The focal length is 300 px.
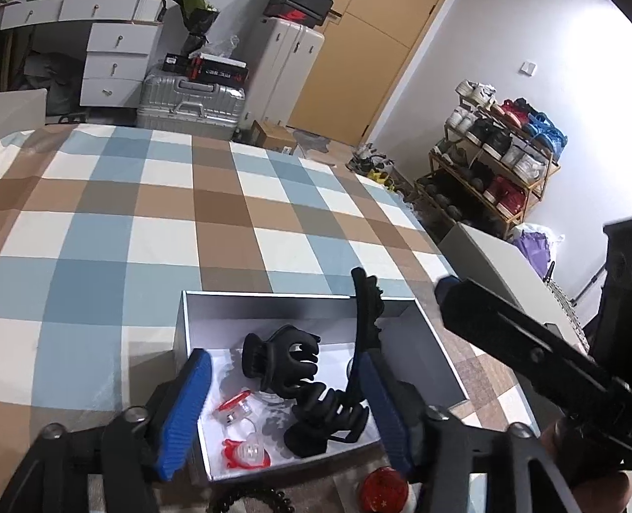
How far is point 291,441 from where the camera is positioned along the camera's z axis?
16.6 centimetres

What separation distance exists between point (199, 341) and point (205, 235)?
0.13 meters

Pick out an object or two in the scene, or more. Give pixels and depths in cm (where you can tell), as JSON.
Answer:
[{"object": "grey box", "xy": [265, 294]}, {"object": "checked cloth", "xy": [88, 249], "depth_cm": 20.2}]

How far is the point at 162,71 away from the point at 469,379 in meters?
1.51

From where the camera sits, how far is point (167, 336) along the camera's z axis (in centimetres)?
18.7

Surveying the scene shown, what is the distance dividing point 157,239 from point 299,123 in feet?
7.08

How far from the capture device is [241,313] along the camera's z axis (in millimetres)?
175

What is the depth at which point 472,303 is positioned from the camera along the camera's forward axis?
9.2 cm

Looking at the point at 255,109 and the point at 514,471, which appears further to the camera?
the point at 255,109

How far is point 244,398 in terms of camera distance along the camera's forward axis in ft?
0.53

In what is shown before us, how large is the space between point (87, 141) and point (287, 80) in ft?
4.40

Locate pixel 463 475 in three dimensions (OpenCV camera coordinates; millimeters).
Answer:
(35, 47, 49)

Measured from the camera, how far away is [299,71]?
4.535 feet

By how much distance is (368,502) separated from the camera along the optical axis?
15.0cm

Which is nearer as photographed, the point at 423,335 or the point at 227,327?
the point at 227,327

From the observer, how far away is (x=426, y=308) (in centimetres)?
35.8

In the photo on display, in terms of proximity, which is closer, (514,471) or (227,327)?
(514,471)

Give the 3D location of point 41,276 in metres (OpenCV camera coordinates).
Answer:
(-0.210, 0.010, 0.162)
